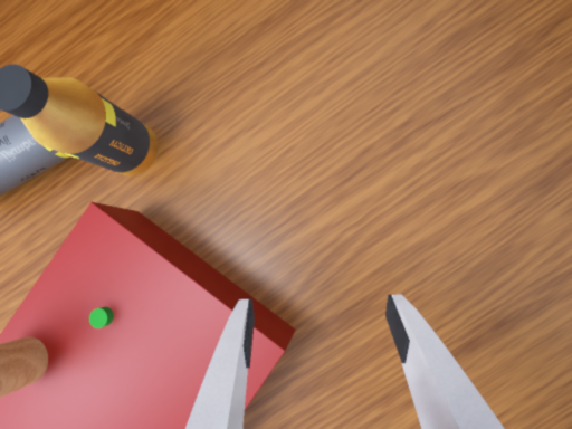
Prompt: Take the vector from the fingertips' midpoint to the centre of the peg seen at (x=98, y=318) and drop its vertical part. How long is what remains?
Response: roughly 6.6 inches

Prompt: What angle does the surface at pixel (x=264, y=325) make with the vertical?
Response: roughly 0 deg

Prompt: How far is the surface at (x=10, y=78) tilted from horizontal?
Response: roughly 0 deg

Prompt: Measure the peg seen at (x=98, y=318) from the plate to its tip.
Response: roughly 0.3 inches

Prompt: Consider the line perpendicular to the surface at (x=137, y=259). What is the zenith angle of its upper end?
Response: roughly 0 deg

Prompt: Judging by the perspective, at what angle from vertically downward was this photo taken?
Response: roughly 10 deg

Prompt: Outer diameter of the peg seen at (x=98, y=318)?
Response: roughly 0.6 inches

